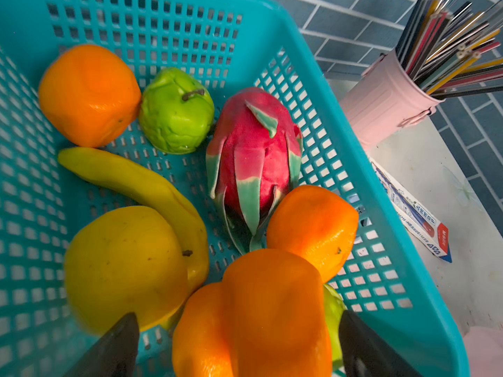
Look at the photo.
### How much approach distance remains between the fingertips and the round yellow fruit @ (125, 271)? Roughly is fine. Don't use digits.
Three centimetres.

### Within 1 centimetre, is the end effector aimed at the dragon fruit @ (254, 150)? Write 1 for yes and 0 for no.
0

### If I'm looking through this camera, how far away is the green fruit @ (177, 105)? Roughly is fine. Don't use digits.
Twenty centimetres.

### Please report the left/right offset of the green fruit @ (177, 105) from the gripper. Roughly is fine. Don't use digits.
Five centimetres to the left.

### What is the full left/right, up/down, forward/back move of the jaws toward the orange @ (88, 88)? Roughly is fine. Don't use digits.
Eleven centimetres to the left, seven centimetres up, twelve centimetres forward.

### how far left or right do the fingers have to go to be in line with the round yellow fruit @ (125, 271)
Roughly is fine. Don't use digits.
Six centimetres to the left.

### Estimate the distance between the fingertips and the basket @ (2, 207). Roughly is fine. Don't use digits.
Twelve centimetres.

